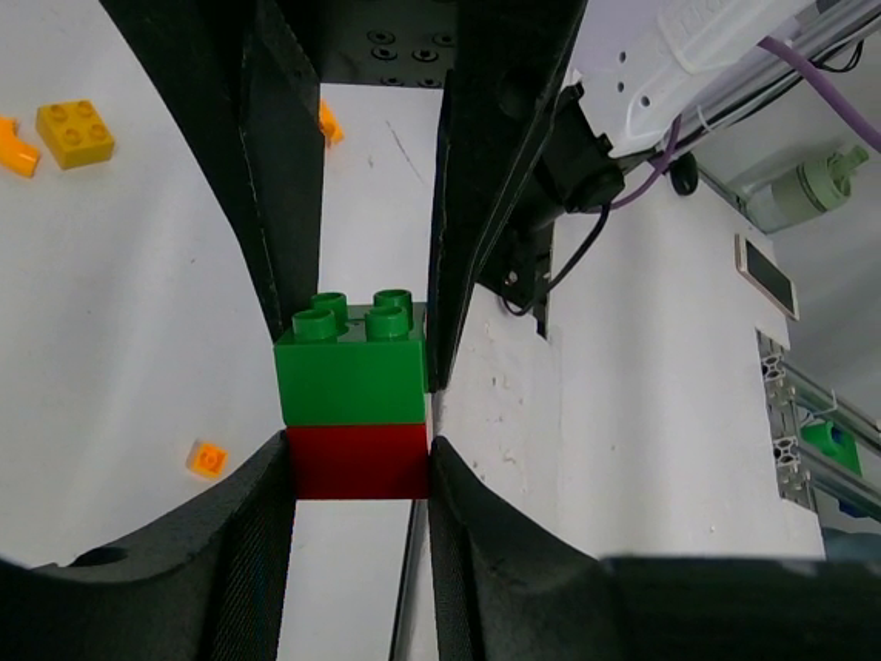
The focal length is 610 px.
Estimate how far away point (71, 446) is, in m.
0.321
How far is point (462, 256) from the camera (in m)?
0.125
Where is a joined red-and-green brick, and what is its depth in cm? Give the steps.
Pixel: (348, 361)
Edges: (276, 360), (424, 355)
Span in the image = √((424 - 276)² + (360 - 355)²) = 148 px
True span ≈ 3.2 cm
Distance = focal length × true span / span in the image = 610 × 3.2 / 148 = 13.2 cm
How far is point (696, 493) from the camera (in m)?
0.632
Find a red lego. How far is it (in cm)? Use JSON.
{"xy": [342, 463], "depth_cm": 13.6}
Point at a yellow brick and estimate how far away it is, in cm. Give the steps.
Pixel: (71, 130)
Edges: (50, 148), (99, 117)
Span in the image = √((99 - 50)² + (148 - 117)²) = 58 px
True span ≈ 3.6 cm
Distance = focal length × true span / span in the image = 610 × 3.6 / 58 = 37.9 cm
